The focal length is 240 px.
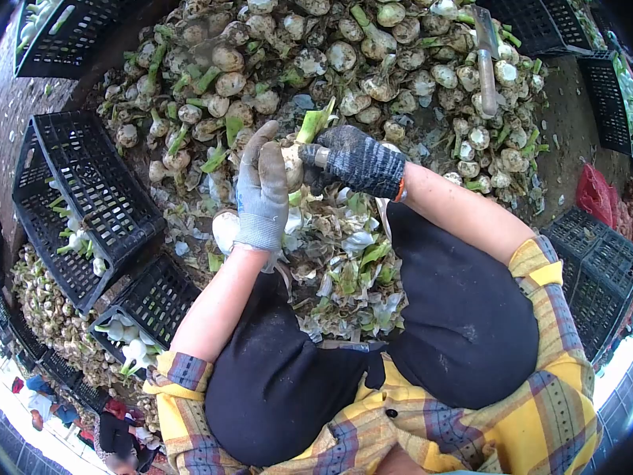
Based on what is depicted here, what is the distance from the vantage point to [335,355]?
0.32 metres

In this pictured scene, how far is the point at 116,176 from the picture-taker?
0.44 meters

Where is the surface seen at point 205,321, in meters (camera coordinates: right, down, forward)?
(-0.119, 0.091, 0.234)

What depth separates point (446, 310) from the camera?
7.48 inches

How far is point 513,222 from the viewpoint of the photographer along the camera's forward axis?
0.21 metres

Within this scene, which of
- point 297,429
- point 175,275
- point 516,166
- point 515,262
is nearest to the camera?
point 297,429

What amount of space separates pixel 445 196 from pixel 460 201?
19 mm

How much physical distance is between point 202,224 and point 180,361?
15.42 inches

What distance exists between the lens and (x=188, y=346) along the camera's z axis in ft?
0.72

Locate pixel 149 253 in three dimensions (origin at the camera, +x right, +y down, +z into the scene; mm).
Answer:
(-465, 46, 566)

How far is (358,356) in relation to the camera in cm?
38.7

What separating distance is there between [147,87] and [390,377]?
70.1cm

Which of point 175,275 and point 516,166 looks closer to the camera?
point 516,166

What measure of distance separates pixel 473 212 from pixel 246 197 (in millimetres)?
252

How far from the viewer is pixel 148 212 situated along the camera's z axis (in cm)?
49.3

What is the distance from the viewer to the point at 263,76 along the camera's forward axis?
38.0 centimetres

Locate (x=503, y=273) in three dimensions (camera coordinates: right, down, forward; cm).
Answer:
(18.2, 3.5, 18.3)

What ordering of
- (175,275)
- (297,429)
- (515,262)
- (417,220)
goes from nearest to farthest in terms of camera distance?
1. (297,429)
2. (515,262)
3. (417,220)
4. (175,275)

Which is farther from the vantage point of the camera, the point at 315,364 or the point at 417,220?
the point at 417,220

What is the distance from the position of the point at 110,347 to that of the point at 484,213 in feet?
3.00

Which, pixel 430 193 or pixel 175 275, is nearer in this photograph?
pixel 430 193

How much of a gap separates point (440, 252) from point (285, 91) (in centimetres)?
40.6

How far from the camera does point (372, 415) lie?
0.19 meters
